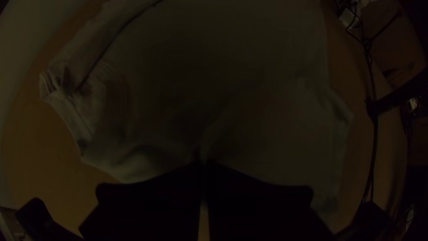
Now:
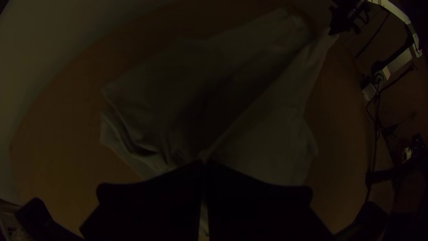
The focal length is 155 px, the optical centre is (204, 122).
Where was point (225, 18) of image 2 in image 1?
out of view
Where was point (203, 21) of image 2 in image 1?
out of view
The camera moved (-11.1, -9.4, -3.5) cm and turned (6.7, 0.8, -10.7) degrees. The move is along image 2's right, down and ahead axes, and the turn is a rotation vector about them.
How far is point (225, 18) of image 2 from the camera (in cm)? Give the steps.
In image 1: out of view, so can't triangulate
Depth by eye ≈ 34.2 cm
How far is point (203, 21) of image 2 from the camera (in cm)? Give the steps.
In image 1: out of view, so can't triangulate
Depth by eye ≈ 32.5 cm
